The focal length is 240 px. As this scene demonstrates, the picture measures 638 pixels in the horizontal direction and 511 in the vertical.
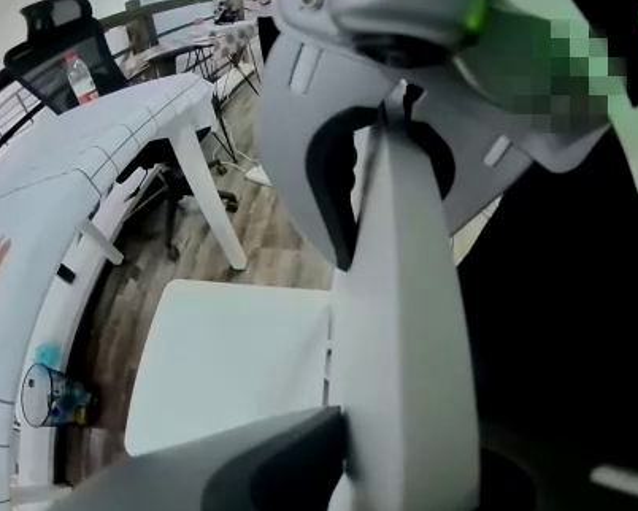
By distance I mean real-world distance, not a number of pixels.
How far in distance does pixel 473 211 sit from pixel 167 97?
23.03 inches

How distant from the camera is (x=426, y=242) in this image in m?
0.07

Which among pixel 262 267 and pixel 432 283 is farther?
pixel 262 267

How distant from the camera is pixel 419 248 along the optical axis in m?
0.07

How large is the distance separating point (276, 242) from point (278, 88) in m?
1.08

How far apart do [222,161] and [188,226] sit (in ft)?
1.77

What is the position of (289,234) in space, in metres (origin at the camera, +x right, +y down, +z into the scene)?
(-0.140, -0.102, 1.157)

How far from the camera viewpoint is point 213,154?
1536mm

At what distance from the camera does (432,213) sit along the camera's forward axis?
0.265 feet

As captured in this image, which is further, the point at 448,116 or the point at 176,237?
the point at 176,237

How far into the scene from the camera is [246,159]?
151.2cm

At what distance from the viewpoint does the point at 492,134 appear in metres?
0.06

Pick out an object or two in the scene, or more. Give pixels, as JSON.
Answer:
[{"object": "white backrest", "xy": [392, 345]}]

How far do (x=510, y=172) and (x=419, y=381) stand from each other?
78 mm

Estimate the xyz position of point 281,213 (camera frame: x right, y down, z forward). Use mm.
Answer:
(-190, -214, 1233)

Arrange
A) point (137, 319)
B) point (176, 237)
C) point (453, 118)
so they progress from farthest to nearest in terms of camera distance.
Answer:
point (176, 237) → point (137, 319) → point (453, 118)

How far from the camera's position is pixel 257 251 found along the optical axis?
43.46 inches

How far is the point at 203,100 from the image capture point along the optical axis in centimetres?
52.7
